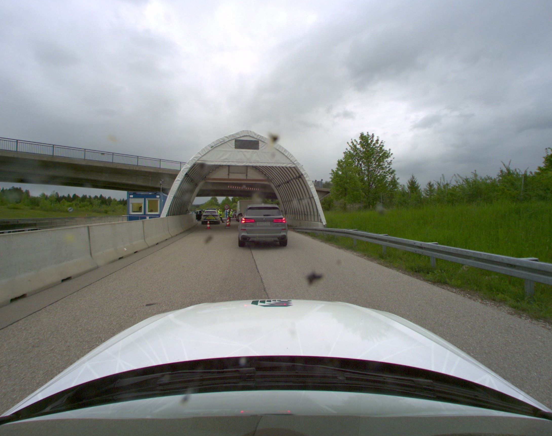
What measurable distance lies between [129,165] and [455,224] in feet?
108

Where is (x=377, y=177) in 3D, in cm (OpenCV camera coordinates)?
(1246, -499, 3063)

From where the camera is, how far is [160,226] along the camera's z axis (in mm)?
12016

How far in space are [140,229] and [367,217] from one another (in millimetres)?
11952

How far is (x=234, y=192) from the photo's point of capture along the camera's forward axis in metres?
44.0

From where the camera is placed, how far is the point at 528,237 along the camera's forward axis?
650cm

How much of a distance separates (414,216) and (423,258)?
402 cm

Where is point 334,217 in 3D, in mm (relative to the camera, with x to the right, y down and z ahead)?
(4207, -60, 18003)

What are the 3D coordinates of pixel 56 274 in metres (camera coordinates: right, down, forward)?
(-4.73, 1.19, 5.20)

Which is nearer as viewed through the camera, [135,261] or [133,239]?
[135,261]

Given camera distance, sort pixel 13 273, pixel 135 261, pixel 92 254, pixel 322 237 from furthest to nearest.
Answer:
pixel 322 237 > pixel 135 261 > pixel 92 254 > pixel 13 273

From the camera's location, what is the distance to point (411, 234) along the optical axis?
9.58 meters

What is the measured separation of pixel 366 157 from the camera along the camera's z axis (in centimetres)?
3054

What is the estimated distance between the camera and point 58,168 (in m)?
25.0

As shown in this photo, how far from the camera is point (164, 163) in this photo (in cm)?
2982

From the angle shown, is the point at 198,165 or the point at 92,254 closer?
the point at 92,254

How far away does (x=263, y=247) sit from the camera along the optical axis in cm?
973

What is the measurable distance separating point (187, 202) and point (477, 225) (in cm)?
2148

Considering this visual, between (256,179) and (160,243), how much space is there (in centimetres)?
1621

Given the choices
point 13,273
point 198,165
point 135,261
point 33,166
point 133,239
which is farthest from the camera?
point 33,166

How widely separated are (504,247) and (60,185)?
44.4 metres

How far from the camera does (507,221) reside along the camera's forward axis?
7514 millimetres

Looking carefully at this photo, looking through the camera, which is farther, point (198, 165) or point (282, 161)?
point (198, 165)
